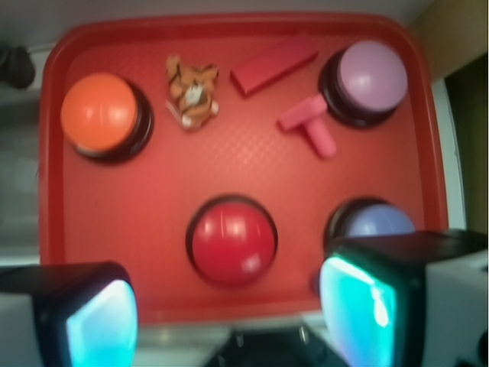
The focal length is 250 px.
Input: With the gripper opened to 10 cm, will the orange button at (99,108) fit between the fingers?
A: No B: Yes
Output: B
Input: What's the red button at (233,237)'s width?
A: 4 cm B: 2 cm C: 1 cm D: 8 cm
Output: D
Input: How far are the red tray at (126,213) and the orange button at (99,108) from each other?
A: 10 cm B: 21 cm
Output: A
